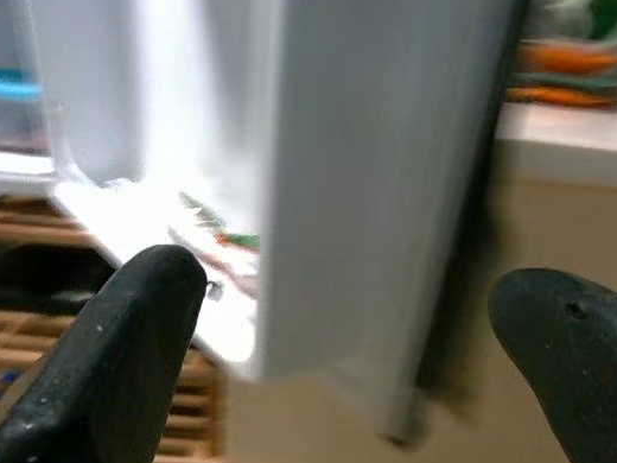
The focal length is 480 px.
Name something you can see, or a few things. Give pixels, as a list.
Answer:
- green cup (614, 7)

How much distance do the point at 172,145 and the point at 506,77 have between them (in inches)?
10.84

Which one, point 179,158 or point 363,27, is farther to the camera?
point 179,158

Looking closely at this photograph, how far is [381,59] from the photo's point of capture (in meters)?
0.196

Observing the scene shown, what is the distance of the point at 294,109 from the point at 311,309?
10.0 cm

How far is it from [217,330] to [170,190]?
17.4 cm

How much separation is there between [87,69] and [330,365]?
0.316 m

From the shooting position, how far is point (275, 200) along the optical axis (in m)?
0.200

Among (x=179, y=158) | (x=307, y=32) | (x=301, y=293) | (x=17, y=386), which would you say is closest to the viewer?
(x=17, y=386)

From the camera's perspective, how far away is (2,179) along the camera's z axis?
55.9 centimetres

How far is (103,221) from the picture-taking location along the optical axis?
0.387 m

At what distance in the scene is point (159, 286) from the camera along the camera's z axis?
3.17 inches

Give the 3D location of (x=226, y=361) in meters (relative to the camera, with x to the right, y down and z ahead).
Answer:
(-0.044, 0.070, 0.260)

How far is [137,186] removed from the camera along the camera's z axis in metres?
0.434

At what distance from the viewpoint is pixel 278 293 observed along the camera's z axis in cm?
22.2

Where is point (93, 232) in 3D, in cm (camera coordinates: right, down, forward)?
(-16.9, 0.1, 37.9)

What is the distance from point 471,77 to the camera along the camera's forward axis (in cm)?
18.8

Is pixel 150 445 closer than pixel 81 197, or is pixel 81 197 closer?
pixel 150 445
